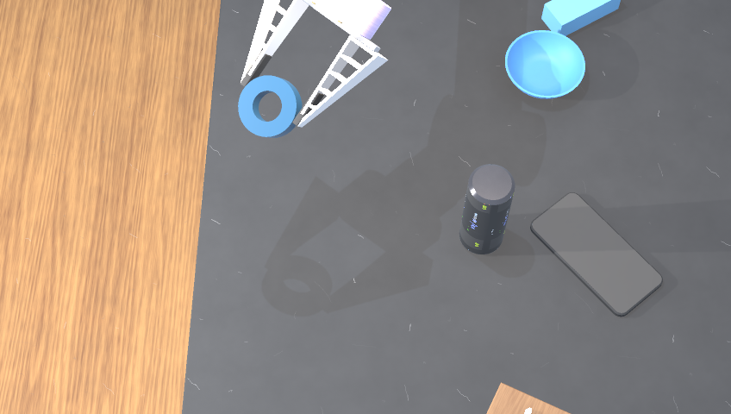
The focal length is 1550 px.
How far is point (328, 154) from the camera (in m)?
1.920
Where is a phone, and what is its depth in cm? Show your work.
Position in the image: (596, 254)
Opposite edges: (550, 207), (643, 300)
Size in pixels = √((643 − 550)² + (300 − 207)²) = 132 px
Real size ≈ 16.0 cm
Depth = focal length × real size ÷ size in pixels = 1550 × 16.0 ÷ 132 = 187.9 cm
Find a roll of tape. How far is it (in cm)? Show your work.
Position in the image: (253, 101)
Opposite edges: (259, 135), (279, 78)
Size in pixels = √((279 − 259)² + (135 − 78)²) = 60 px
Real size ≈ 6.2 cm
Depth = focal length × real size ÷ size in pixels = 1550 × 6.2 ÷ 60 = 160.2 cm
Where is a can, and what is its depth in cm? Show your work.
Position in the image: (486, 209)
Opposite edges: (463, 204), (508, 213)
Size in pixels = √((508 − 463)² + (213 − 204)²) = 46 px
Real size ≈ 5.2 cm
Depth = focal length × real size ÷ size in pixels = 1550 × 5.2 ÷ 46 = 175.2 cm
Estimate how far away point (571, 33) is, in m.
2.016
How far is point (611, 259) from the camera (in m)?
1.854
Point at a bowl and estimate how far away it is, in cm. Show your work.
Position in the image: (545, 64)
Opposite edges: (505, 64), (584, 64)
Size in pixels = 584 − 505 = 79 px
Real size ≈ 10.0 cm
Depth = focal length × real size ÷ size in pixels = 1550 × 10.0 ÷ 79 = 196.2 cm
